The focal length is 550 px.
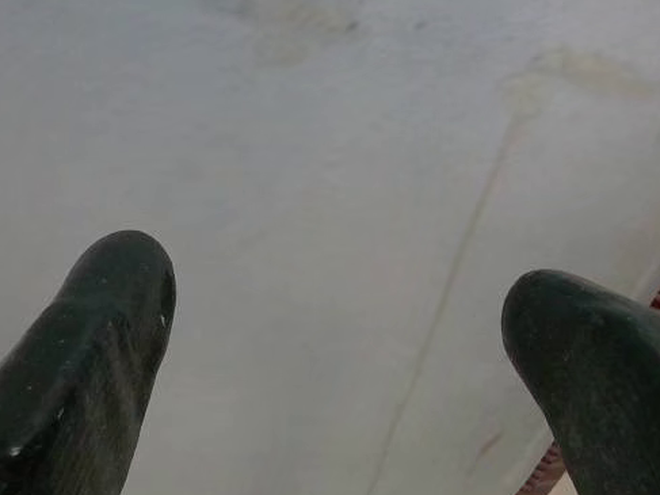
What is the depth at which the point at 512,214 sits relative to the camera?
54.3 centimetres

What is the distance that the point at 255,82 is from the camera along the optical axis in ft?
1.290

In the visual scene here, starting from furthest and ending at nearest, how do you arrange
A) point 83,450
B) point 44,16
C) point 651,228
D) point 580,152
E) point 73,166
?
1. point 651,228
2. point 580,152
3. point 73,166
4. point 44,16
5. point 83,450

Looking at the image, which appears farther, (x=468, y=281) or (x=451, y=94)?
(x=468, y=281)

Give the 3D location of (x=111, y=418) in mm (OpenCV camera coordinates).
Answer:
(-29, 23, 71)

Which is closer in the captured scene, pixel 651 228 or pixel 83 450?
pixel 83 450

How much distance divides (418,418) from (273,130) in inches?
17.73

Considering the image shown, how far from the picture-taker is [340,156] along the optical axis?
44.8 centimetres

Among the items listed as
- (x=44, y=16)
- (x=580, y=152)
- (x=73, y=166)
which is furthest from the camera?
(x=580, y=152)

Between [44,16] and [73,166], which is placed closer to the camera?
[44,16]

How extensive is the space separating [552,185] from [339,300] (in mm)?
234

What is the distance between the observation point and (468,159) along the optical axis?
0.488 metres

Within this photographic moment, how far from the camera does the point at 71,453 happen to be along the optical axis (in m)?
0.060

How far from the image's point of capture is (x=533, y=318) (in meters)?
0.097

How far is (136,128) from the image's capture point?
1.270ft

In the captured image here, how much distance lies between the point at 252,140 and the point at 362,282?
0.620 feet

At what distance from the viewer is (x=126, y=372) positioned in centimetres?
7.5

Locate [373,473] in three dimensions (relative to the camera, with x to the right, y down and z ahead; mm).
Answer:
(61, 314, 756)

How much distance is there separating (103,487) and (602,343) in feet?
0.230

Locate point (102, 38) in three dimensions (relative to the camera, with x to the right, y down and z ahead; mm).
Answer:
(-147, -135, 348)

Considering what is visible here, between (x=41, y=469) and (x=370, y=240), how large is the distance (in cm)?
45.9

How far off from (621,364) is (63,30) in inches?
14.56

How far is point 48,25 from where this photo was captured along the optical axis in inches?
13.17
